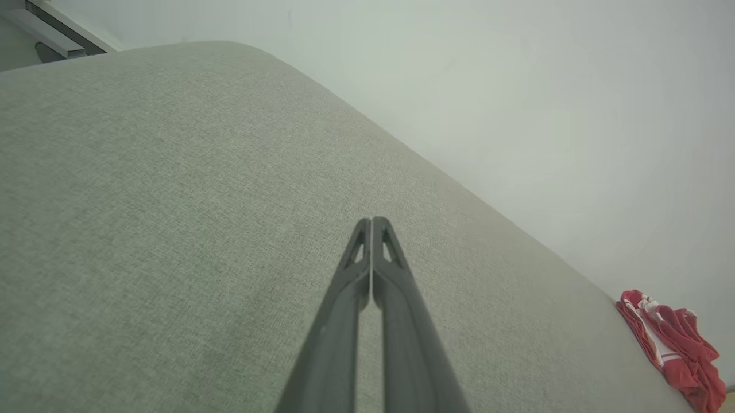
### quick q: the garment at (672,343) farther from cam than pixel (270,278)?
yes

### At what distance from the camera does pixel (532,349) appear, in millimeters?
Depth: 279 mm.

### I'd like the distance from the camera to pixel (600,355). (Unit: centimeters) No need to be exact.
It's 35 cm away.

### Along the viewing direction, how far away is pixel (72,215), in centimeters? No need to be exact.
Somewhere near 15 cm.

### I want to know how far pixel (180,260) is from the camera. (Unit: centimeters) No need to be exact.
That's 16 cm.

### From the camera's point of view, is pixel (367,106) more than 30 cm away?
yes

